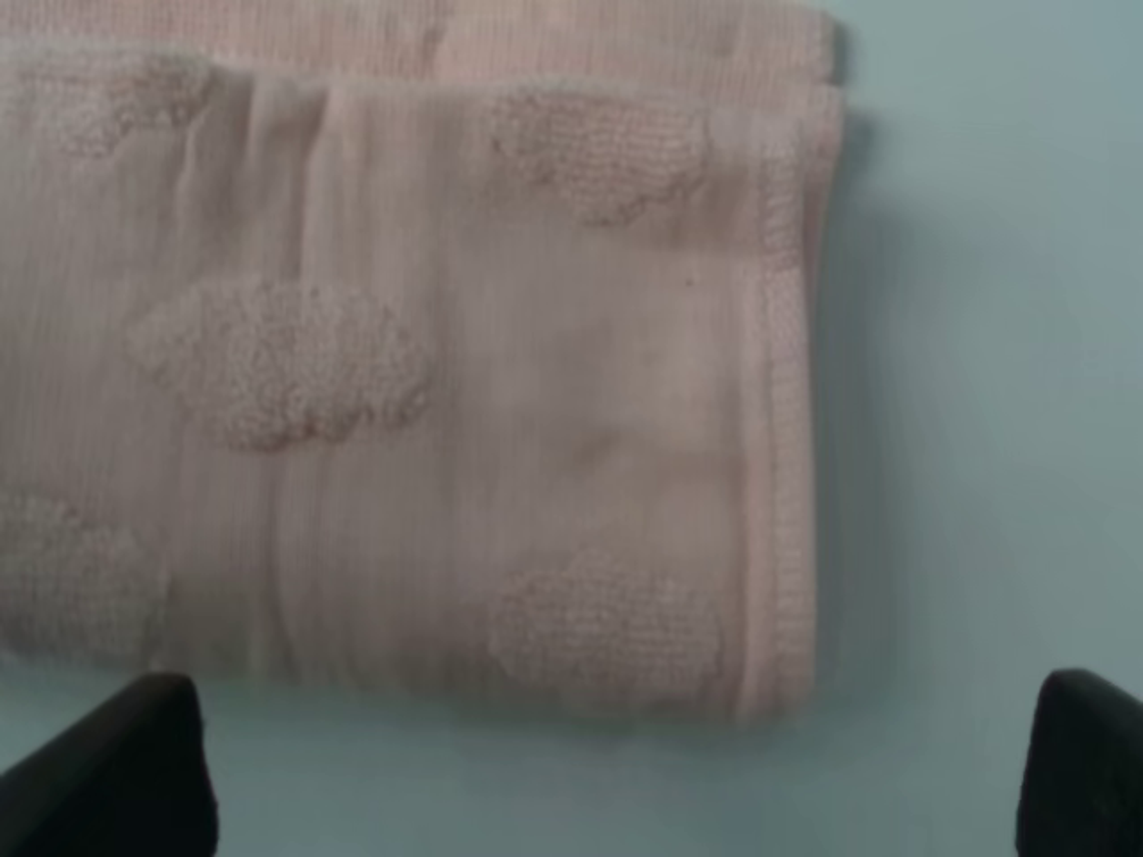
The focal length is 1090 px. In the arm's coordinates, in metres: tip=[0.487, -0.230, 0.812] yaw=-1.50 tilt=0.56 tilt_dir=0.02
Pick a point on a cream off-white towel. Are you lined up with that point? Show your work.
Cream off-white towel: pixel (406, 388)
Where the gripper would land: (566, 671)
Error right in the picture ≈ -0.027 m
Error up in the picture ≈ 0.046 m
Picture right, in the arm's axes = (cos(yaw), sin(yaw)) = (cos(-1.50), sin(-1.50)) = (0.071, -0.997)
Picture up, in the arm's axes = (-sin(yaw), cos(yaw)) = (0.997, 0.071)
Move = error right × picture right + error up × picture up = -0.027 × (0.071, -0.997) + 0.046 × (0.997, 0.071) = (0.044, 0.030) m
Target = tip + move = (0.487, -0.230) + (0.044, 0.030) = (0.531, -0.200) m
Length of the move = √(0.044² + 0.030²) = 0.053 m
Lined up (within 0.02 m)? 0.053 ≥ 0.02, so no
